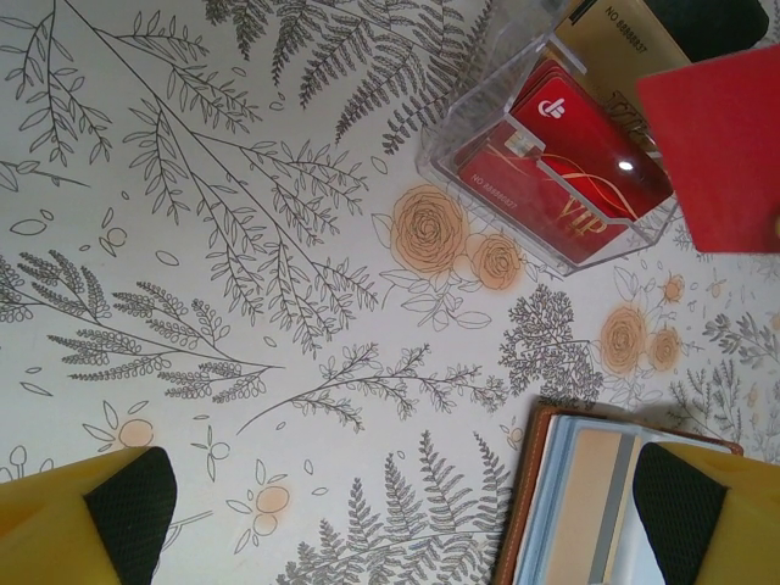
the red card located at (719, 146) vs the tan card located at (597, 489) closer to fingers ... The red card
